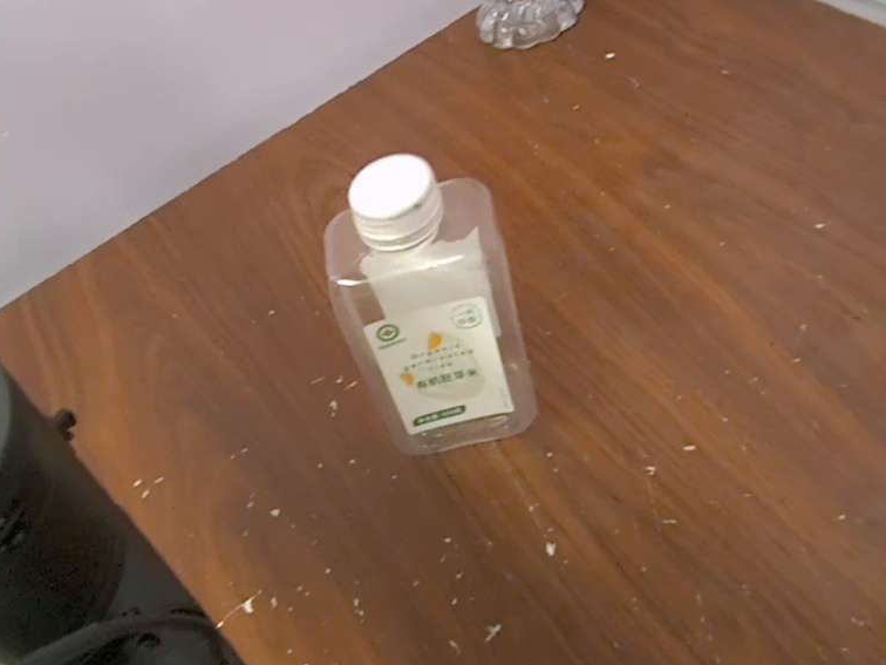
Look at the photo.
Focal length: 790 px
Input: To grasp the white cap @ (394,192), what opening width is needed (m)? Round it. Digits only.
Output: 0.04
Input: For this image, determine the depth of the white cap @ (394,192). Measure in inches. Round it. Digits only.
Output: 13
